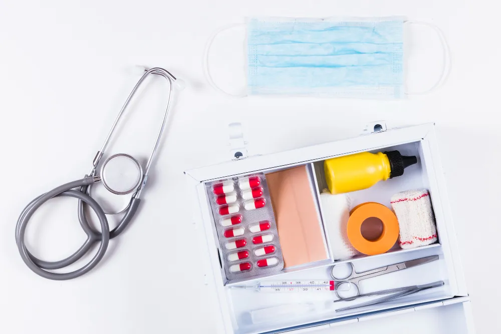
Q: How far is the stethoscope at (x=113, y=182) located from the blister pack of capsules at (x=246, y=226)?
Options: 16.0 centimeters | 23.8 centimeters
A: 16.0 centimeters
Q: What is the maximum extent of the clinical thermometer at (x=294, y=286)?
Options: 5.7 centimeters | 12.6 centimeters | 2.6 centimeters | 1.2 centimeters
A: 12.6 centimeters
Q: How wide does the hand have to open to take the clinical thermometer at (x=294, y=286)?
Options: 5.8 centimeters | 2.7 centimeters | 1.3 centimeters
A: 1.3 centimeters
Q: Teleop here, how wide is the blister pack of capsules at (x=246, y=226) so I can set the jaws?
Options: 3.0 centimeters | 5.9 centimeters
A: 5.9 centimeters
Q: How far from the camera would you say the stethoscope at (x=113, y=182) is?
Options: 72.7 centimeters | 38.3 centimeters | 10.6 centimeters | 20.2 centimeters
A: 72.7 centimeters
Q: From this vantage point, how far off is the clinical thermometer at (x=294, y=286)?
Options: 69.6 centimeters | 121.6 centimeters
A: 69.6 centimeters
